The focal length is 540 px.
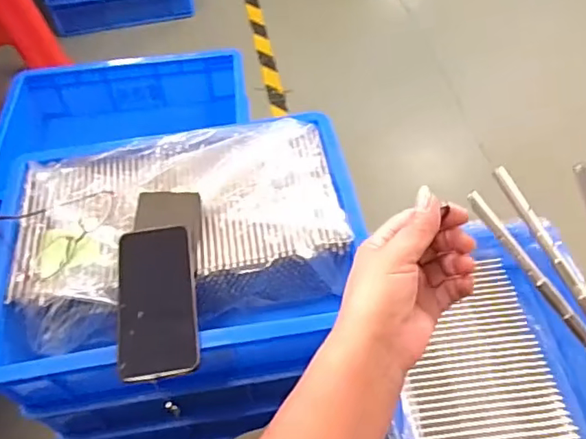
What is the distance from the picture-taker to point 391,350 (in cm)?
35.4

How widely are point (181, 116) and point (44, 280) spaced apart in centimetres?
50.7

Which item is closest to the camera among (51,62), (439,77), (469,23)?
(51,62)

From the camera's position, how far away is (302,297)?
0.621 m

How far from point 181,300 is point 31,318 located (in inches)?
6.89

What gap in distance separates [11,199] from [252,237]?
29.9cm

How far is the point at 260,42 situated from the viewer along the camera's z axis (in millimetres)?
1449

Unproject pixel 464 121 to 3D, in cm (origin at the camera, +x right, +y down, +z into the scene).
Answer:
(39.0, -22.5, 123.9)

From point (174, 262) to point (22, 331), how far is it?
18.6 cm

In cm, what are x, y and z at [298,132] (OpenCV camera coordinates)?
(0.7, -11.0, 68.3)

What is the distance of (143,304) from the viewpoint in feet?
1.716

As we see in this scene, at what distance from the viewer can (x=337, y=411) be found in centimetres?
33.2

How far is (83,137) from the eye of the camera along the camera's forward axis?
97.6 centimetres

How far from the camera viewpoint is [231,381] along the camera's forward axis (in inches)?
25.10

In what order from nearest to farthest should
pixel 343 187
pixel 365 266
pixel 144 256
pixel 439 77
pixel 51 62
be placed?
pixel 365 266
pixel 144 256
pixel 343 187
pixel 51 62
pixel 439 77

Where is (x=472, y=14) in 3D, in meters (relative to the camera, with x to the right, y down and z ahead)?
(0.566, -0.650, 1.716)

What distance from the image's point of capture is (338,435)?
0.327 m

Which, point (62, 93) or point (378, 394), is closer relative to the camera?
point (378, 394)

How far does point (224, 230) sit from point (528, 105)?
45.88 inches

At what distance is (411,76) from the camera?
1.351 metres

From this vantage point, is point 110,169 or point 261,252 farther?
point 110,169

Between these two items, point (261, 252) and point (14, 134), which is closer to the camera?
point (261, 252)

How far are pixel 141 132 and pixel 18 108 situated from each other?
0.209m
